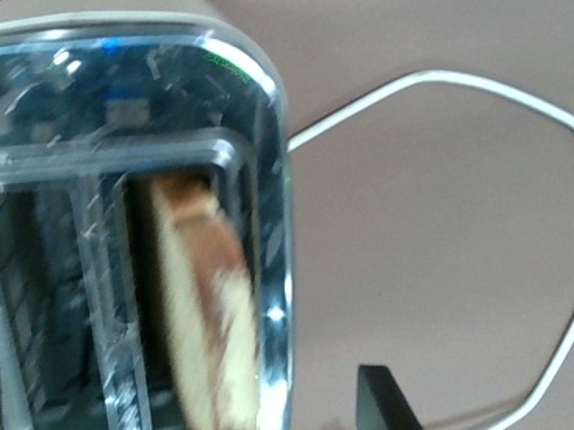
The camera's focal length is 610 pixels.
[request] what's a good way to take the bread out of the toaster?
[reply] grip the top edge of the slice gently and lift it straight up so it doesn't squash or catch on the slot.
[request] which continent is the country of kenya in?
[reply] kenya is in africa.
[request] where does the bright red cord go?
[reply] the cord is white, not red, and it loops off to the right.
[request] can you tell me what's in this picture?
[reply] a shiny metal toaster with a slice of bread in one slot sits on a plain pinkish-beige surface, with a white cord looping beside it and a dark object at the bottom edge.
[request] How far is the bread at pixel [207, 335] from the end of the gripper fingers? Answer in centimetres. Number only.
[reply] 4.5
